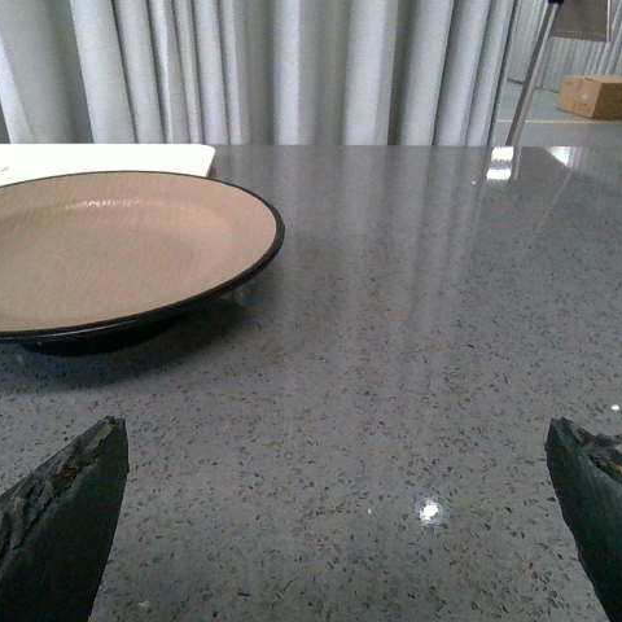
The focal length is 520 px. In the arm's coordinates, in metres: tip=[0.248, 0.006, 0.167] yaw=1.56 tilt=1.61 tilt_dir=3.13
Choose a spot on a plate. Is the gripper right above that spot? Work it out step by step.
Plate: pixel (90, 253)
Spot straight below the gripper: below the image
Offset right in the image ≈ -0.137 m
Offset up in the image ≈ 0.236 m
Image right, in the arm's axes = (cos(yaw), sin(yaw)) = (cos(1.56), sin(1.56)) = (0.011, 1.000)
Image up, in the arm's axes = (-sin(yaw), cos(yaw)) = (-1.000, 0.011)
Move = offset right × image right + offset up × image up = -0.137 × (0.011, 1.000) + 0.236 × (-1.000, 0.011) = (-0.238, -0.134) m
Target = tip + move = (0.248, 0.006) + (-0.238, -0.134) = (0.010, -0.128) m
Length of the move = √((-0.238)² + (-0.134)²) = 0.273 m
Lined up (within 0.02 m)? 0.273 ≥ 0.02, so no
